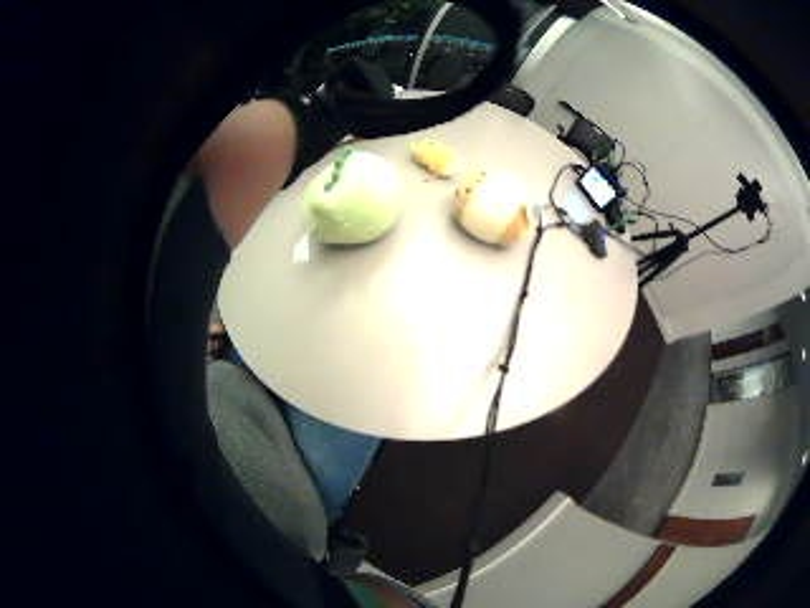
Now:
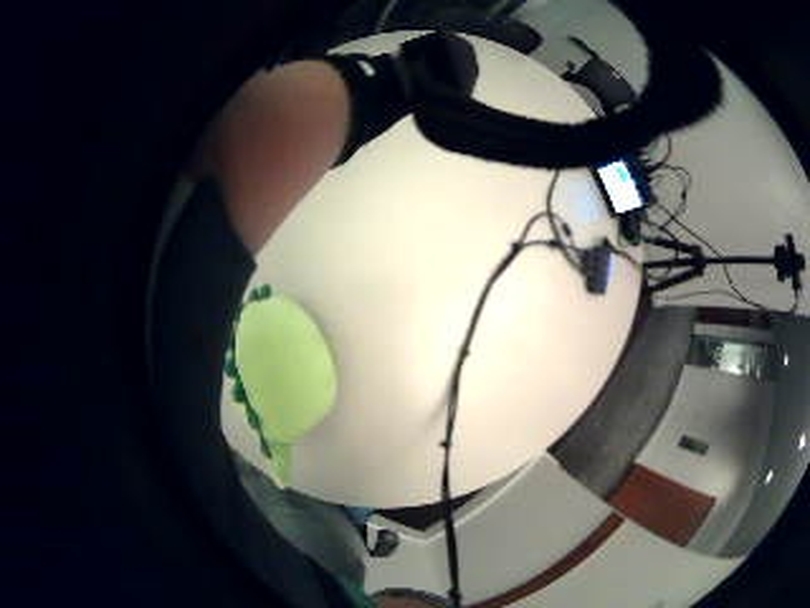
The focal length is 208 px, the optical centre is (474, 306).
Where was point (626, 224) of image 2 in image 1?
[609, 214]
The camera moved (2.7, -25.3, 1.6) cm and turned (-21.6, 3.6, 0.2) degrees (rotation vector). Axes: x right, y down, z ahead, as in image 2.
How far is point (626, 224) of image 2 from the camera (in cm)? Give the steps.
Same point in image 1: (609, 214)
Lens distortion: too large to triangulate
Depth ≈ 34.7 cm
